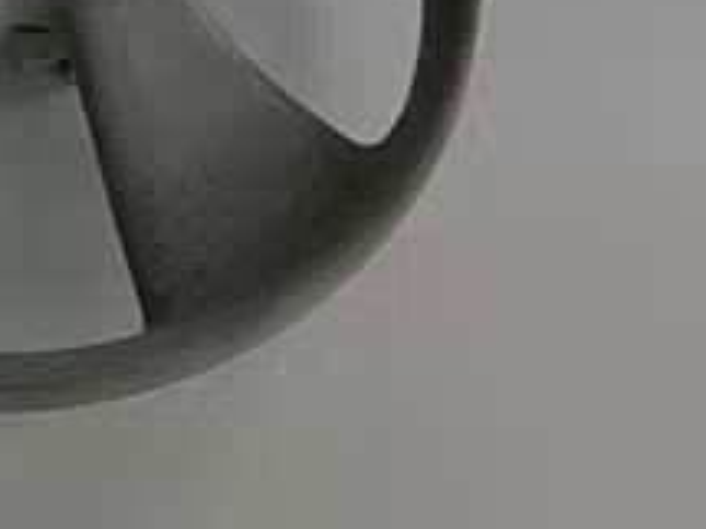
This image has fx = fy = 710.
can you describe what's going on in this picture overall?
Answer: part of a dark gray, wheel-like object with a curved rim and wide spokes fills the upper left, cut off by the edges of the photo. behind it is a plain, light gray surface with nothing else on it. the picture is fairly dim and a bit blurry.
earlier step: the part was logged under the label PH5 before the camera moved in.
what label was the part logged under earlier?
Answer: it was PH5
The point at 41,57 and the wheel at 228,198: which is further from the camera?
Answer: The point at 41,57 is deeper.
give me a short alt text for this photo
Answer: close-up of part of a gray spoked wheel against a plain gray background.
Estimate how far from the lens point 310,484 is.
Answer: Point 310,484 sits about 28.0 centimeters away.
